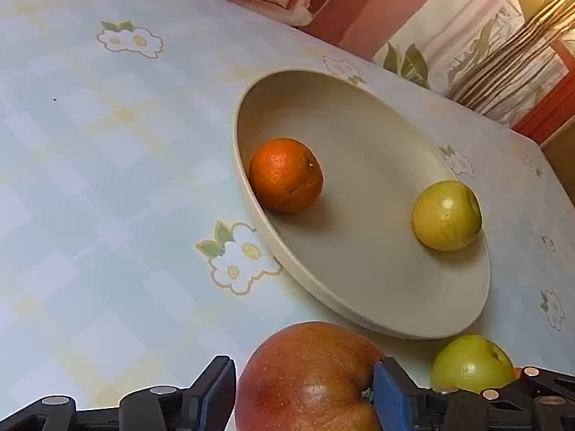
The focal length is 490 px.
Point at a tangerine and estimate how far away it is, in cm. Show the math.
Position in the image: (284, 174)
Edge pixels: (273, 140), (296, 211)
Apparent span = sqrt((296 - 273)**2 + (211 - 140)**2) = 75 px
Actual span ~ 3.8 cm
Depth = focal length * actual span / apparent span = 490 * 3.8 / 75 = 24.8 cm
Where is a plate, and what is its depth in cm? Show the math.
Position in the image: (353, 250)
Edge pixels: (245, 93), (473, 321)
Apparent span = sqrt((473 - 245)**2 + (321 - 93)**2) = 322 px
Actual span ~ 18.8 cm
Depth = focal length * actual span / apparent span = 490 * 18.8 / 322 = 28.6 cm
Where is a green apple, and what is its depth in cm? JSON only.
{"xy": [474, 363], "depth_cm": 24.0}
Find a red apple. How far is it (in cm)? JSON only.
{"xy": [306, 422], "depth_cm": 14.1}
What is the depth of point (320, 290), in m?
0.231
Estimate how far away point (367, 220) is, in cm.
30.5
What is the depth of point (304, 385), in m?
0.146
